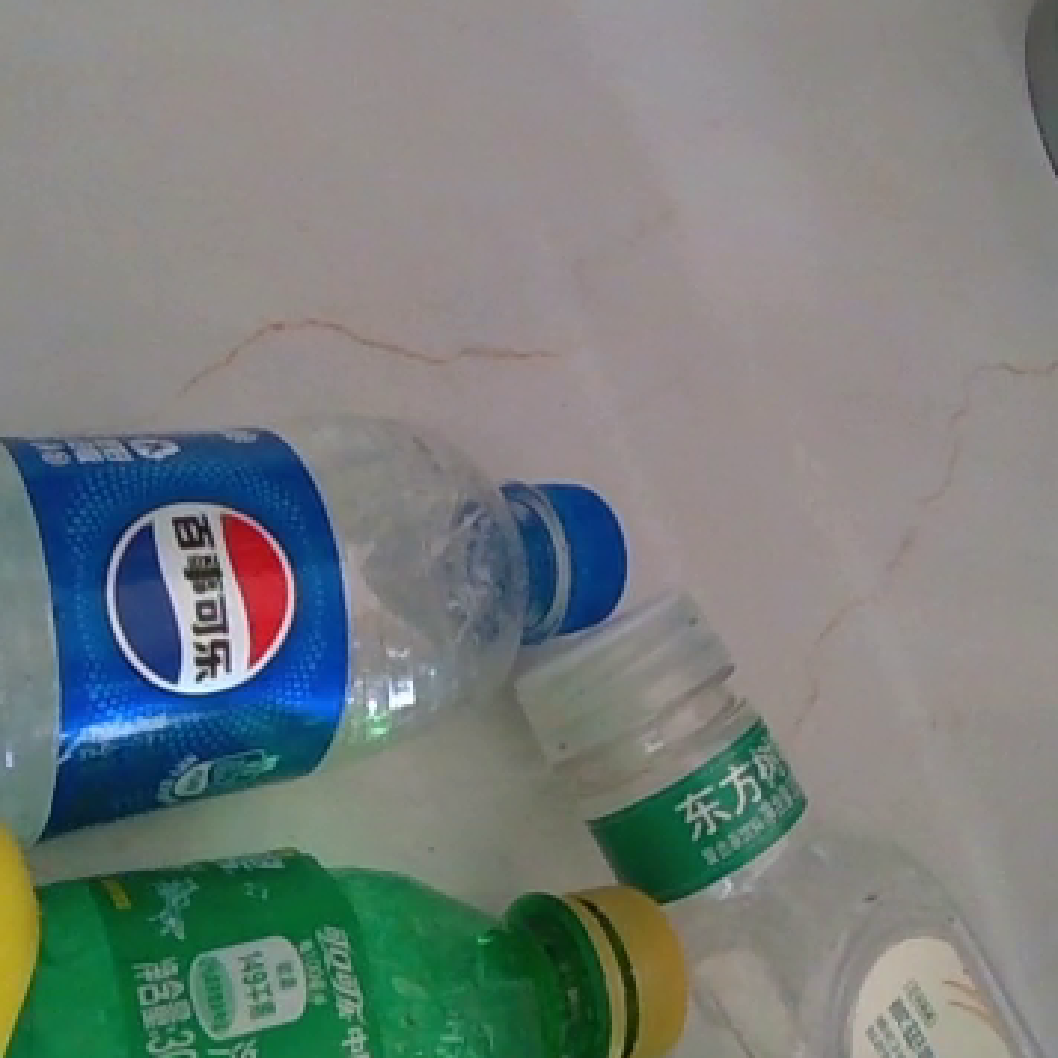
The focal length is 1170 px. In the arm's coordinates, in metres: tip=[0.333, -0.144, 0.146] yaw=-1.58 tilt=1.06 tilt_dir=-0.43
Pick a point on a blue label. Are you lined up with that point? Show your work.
Blue label: pixel (84, 652)
Where the gripper would land, going straight down: (267, 933)
Offset right in the image: about -0.028 m
Offset up in the image: about 0.033 m
Image right, in the arm's axes = (cos(yaw), sin(yaw)) = (cos(-1.58), sin(-1.58)) = (-0.009, -1.000)
Image up, in the arm's axes = (-sin(yaw), cos(yaw)) = (1.000, -0.009)
Move = offset right * image right + offset up * image up = -0.028 * (-0.009, -1.000) + 0.033 * (1.000, -0.009) = (0.033, 0.028) m
New position = tip + move = (0.333, -0.144) + (0.033, 0.028) = (0.366, -0.116) m
Length of the move = sqrt(0.033^2 + 0.028^2) = 0.043 m
Lined up (within 0.02 m)? 0.043 >= 0.02, so no
